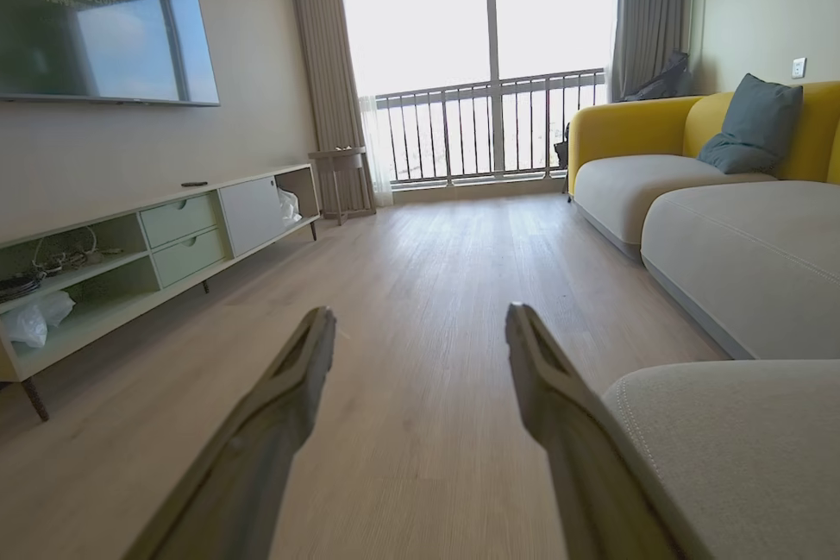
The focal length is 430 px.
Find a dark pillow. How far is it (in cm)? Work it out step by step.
Location: (745, 148)
Opposite edges: (734, 172), (778, 84)
Span in pixels = √((778 - 734)² + (172 - 84)²) = 98 px
True span ≈ 31.0 cm
Depth = focal length × true span / span in pixels = 430 × 31.0 / 98 = 136.0 cm
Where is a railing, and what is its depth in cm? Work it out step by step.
Location: (454, 127)
Opposite edges: (489, 82), (500, 176)
Span in pixels = √((500 - 489)² + (176 - 82)²) = 95 px
True span ≈ 76.3 cm
Depth = focal length × true span / span in pixels = 430 × 76.3 / 95 = 345.4 cm
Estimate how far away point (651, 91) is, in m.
2.852
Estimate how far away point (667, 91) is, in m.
2.825
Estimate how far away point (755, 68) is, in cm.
211.5
